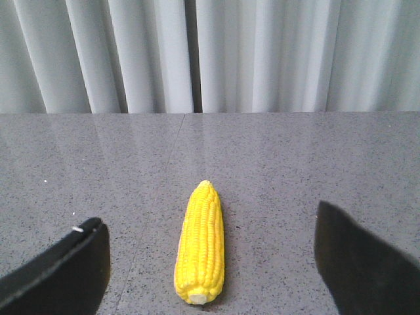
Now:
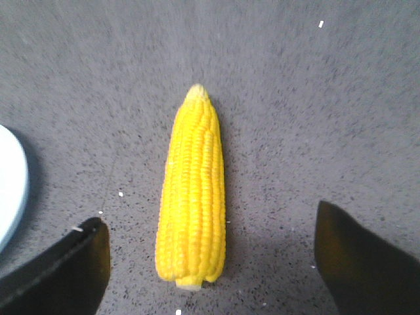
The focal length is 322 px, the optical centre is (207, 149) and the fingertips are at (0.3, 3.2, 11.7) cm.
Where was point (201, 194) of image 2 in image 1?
[207, 235]
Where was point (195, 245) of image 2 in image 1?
[203, 263]
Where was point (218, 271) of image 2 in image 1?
[219, 285]
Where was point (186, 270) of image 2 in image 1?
[196, 279]
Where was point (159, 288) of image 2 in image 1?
[174, 311]
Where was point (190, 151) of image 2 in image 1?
[200, 211]
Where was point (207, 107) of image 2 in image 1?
[212, 190]
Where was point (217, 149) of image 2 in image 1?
[219, 214]
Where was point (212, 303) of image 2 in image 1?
out of view
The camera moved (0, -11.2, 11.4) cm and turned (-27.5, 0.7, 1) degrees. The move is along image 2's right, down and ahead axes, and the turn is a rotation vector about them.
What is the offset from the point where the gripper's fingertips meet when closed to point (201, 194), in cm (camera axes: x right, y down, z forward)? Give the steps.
Same point in image 1: (207, 235)
Lens distortion: small
Corrected for the turn = (207, 235) rotated by (27.5, -0.7, -1) degrees = (203, 77)
Shift in y = 77 - 194 = -117 px
Pixels from centre = 77 - 149 = -72 px
Depth = (focal length * move down - pixels from centre * move ahead) / shift = (322 * (-11.2) - (-72) * 11.4) / (-117) = (-3606.4 - (-820.8)) / (-117) = -2785.6 / (-117) = 23.8 cm
Right of the camera = (x - centre x) * depth / focal length = (201 - 207) * 23.8 / 322 = -0.4 cm
Down from the camera = (y - centre y) * depth / focal length = (194 - 149) * 23.8 / 322 = 3.3 cm
Offset = (right, down, depth) - fingertips = (-0.4, 3.3, 23.8) - (0.3, 3.2, 11.7) = (-0.7, 0.1, 12.1) cm
If I closed now, would that point be between the fingertips? no
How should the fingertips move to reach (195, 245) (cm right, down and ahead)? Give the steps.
Same point in image 1: (203, 263)
Lens distortion: small
Corrected for the turn = (203, 263) rotated by (27.5, -0.7, -1) degrees = (200, 104)
Shift in y = 104 - 245 = -141 px
Pixels from centre = 104 - 149 = -45 px
Depth = (focal length * move down - pixels from centre * move ahead) / shift = (322 * (-11.2) - (-45) * 11.4) / (-141) = (-3606.4 - (-513)) / (-141) = -3093.4 / (-141) = 21.9 cm
Right of the camera = (x - centre x) * depth / focal length = (195 - 207) * 21.9 / 322 = -0.8 cm
Down from the camera = (y - centre y) * depth / focal length = (245 - 149) * 21.9 / 322 = 6.5 cm
Offset = (right, down, depth) - fingertips = (-0.8, 6.5, 21.9) - (0.3, 3.2, 11.7) = (-1.1, 3.3, 10.2) cm
If I closed now, would that point be between the fingertips? no
